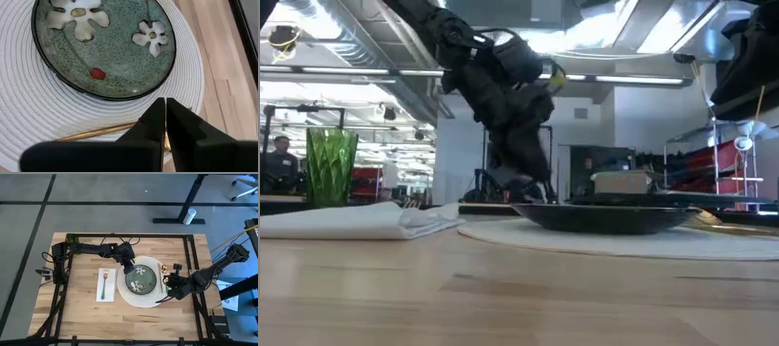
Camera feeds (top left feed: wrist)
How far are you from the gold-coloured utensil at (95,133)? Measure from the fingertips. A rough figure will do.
16 cm.

